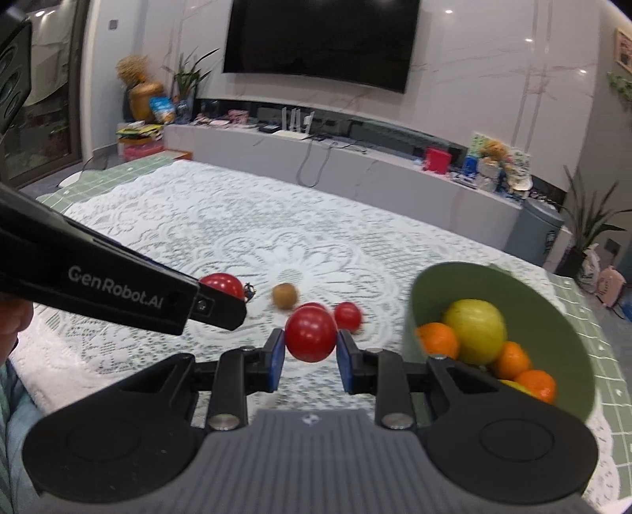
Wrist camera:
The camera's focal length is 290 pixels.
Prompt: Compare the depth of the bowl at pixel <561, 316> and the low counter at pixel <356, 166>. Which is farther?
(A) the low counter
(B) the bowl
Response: (A) the low counter

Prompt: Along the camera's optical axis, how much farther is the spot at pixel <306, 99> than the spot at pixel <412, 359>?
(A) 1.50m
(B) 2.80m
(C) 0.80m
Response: (A) 1.50m

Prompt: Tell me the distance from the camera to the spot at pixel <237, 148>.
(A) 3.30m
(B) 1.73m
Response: (B) 1.73m

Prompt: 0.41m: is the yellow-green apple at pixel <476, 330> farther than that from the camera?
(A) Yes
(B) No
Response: (B) No

